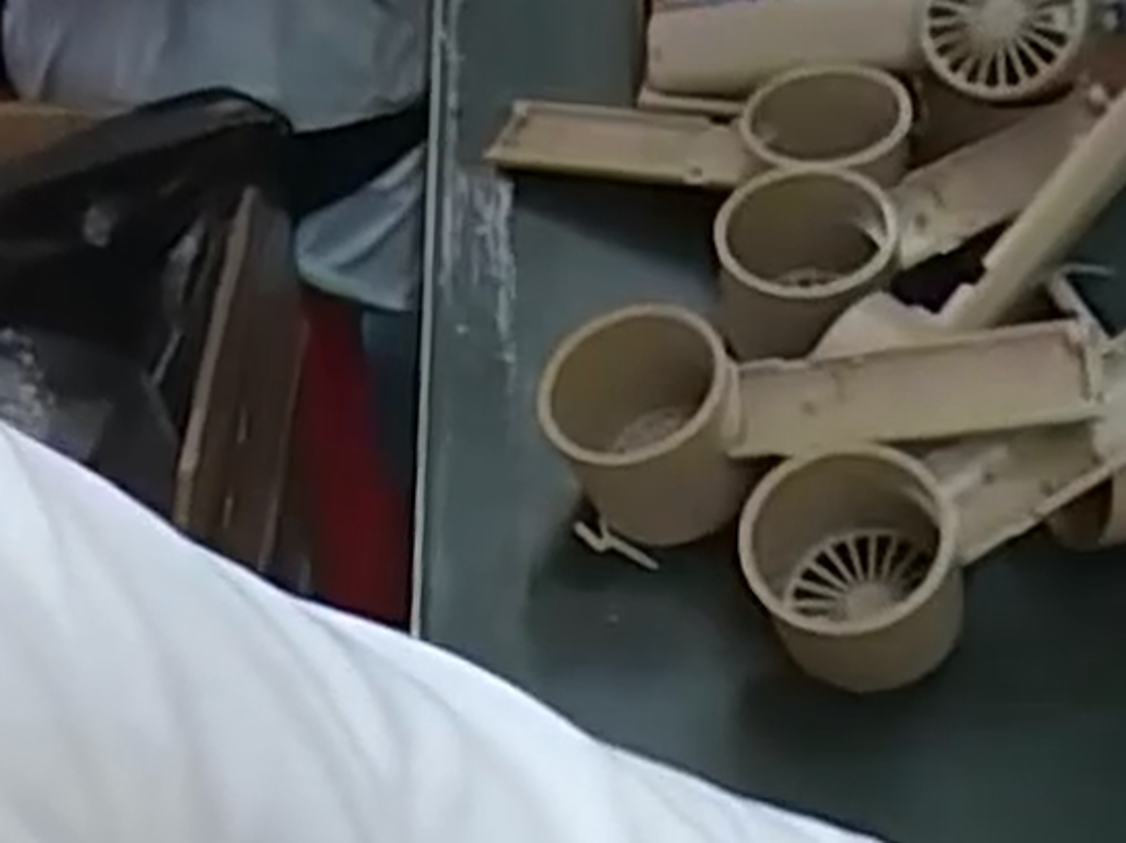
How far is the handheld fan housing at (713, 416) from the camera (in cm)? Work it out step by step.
Edges: (578, 483), (1081, 323)
True size ≈ 15.9 cm
Size in pixels = √((1081 − 578)² + (483 − 323)²) = 528 px
Focal length ≈ 1630 px
Distance from the camera = focal length × true size / size in pixels = 1630 × 15.9 / 528 = 49.1 cm
